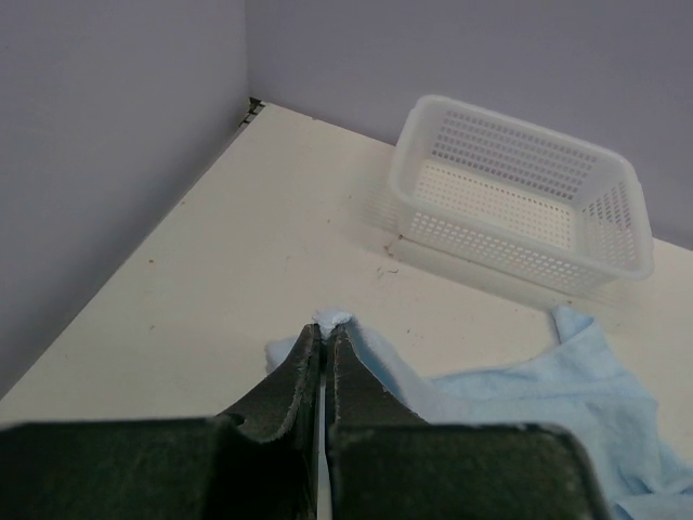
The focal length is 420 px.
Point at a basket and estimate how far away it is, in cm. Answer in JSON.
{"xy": [511, 195], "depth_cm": 70.6}
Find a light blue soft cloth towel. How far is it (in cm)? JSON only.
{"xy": [574, 387], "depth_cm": 51.0}
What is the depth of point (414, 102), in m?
0.687
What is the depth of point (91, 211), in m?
0.488
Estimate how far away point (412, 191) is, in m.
0.666
